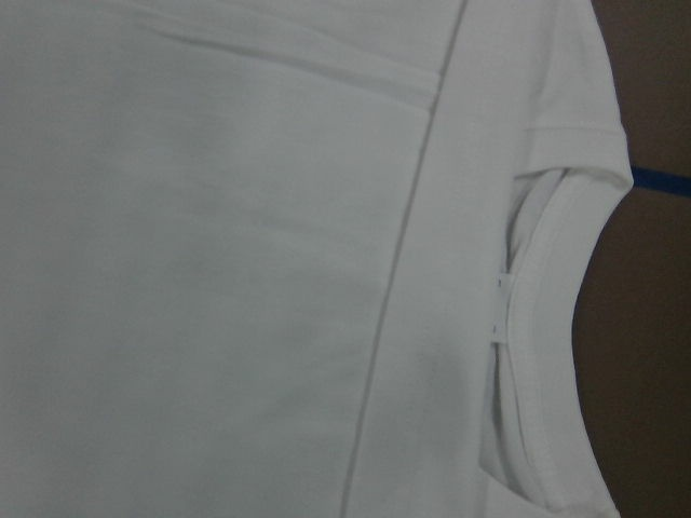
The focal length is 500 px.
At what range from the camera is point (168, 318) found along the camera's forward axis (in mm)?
193

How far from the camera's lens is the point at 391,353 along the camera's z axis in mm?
201

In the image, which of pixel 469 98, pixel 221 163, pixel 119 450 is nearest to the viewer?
pixel 119 450

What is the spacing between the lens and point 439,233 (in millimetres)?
212

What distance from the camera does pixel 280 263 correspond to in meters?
0.202

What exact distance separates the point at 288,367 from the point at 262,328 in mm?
18

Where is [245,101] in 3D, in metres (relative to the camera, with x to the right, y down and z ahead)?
(-0.043, -0.066, 0.213)

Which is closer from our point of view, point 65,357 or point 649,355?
point 65,357

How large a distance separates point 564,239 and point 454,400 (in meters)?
0.086

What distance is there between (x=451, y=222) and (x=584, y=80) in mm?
102

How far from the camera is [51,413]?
181mm

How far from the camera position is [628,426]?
8.31 inches

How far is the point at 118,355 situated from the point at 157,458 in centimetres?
4.1

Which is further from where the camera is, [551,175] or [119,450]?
[551,175]

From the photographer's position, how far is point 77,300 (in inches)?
7.45

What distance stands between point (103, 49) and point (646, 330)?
0.862ft

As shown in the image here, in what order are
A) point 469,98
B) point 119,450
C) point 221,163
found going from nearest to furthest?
1. point 119,450
2. point 221,163
3. point 469,98

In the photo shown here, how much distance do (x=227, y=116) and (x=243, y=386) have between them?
0.112 m

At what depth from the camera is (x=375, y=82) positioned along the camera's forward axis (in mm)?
223

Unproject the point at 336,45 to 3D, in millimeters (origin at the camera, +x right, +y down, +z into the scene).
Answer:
(-5, -95, 224)

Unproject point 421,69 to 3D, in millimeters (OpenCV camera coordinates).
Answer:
(34, -86, 228)

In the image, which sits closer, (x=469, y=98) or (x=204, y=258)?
(x=204, y=258)

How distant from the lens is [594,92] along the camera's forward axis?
23.9cm
